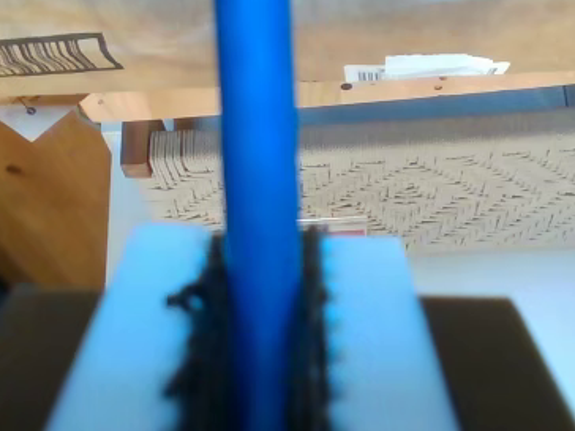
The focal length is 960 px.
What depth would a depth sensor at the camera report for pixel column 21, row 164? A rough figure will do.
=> 7 feet
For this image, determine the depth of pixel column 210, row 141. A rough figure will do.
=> 5 feet
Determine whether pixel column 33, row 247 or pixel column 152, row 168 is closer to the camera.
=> pixel column 152, row 168
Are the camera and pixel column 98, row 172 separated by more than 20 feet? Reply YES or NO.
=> NO
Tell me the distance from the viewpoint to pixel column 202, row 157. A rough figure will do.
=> 5 feet
